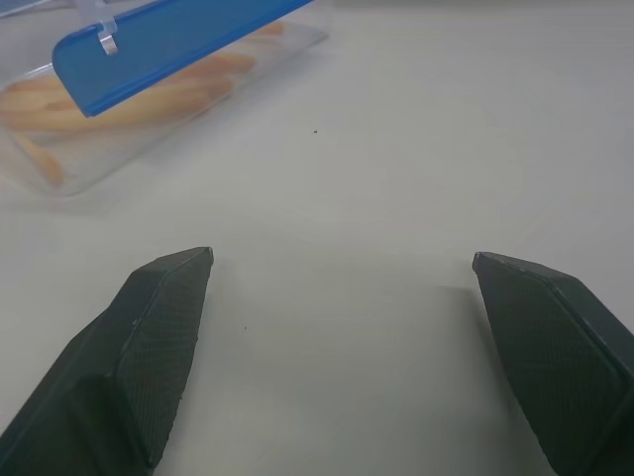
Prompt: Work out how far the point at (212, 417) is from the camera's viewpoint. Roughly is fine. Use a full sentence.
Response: From the viewpoint of this photo, the point at (212, 417) is 8 centimeters away.

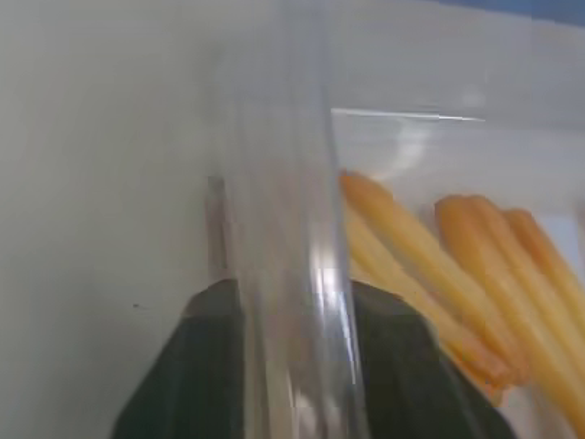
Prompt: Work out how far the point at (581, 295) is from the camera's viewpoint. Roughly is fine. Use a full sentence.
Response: From the viewpoint of this photo, the point at (581, 295) is 15 centimeters away.

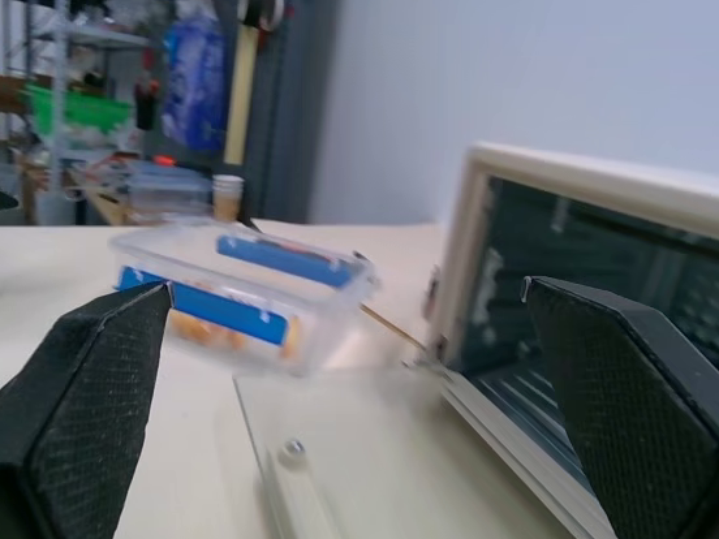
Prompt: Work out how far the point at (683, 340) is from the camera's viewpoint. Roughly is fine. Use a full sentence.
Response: From the viewpoint of this photo, the point at (683, 340) is 7 centimeters away.

